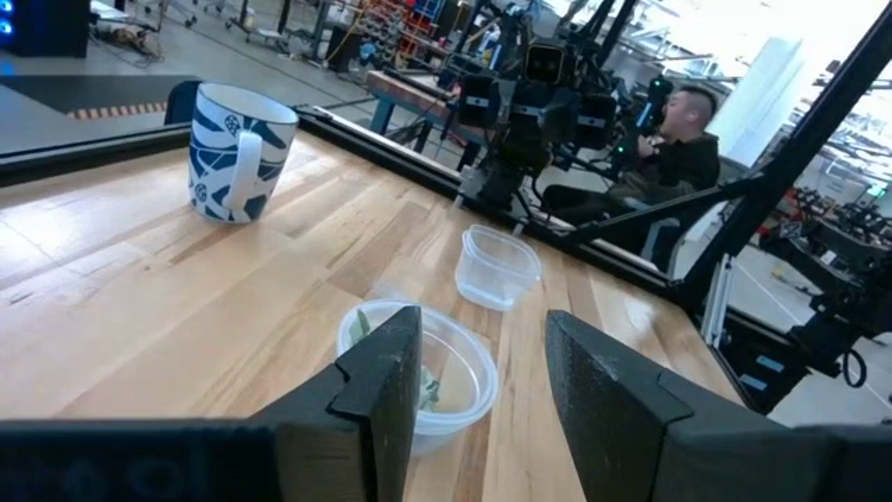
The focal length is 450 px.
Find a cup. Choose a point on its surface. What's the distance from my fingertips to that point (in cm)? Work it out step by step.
Where the fingertips would meet: at (491, 333), depth: about 11.0 cm
Cup: at (243, 123), depth: about 37.9 cm
Ahead = object depth - fingertip depth = 37.9 - 11.0 = 26.9 cm
Right of the fingertips: about -18.4 cm
Down from the fingertips: about -13.0 cm
Distance = sqrt(ahead^2 + right^2 + down^2) = sqrt(26.9^2 + (-18.4)^2 + (-13.0)^2) = 35.1 cm
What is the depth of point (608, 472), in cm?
7.5
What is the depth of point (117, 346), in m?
0.26
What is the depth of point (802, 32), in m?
3.29
